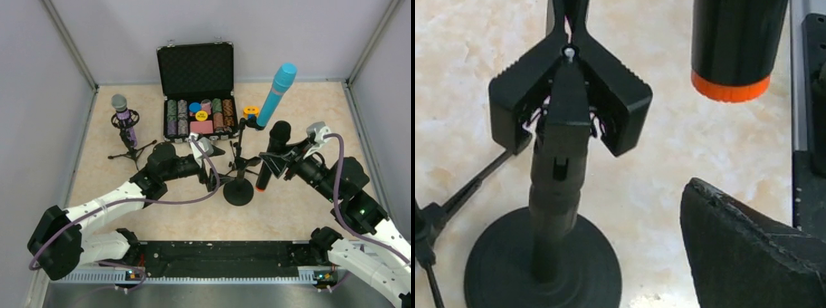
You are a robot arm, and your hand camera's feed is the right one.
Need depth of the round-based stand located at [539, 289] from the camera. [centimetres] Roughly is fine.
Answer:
32 centimetres
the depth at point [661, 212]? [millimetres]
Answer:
391 millimetres
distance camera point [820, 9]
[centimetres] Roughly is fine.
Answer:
56 centimetres
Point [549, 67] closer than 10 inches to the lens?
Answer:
yes
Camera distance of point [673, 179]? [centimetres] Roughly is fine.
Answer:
41 centimetres
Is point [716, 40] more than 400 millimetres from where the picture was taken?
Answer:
no
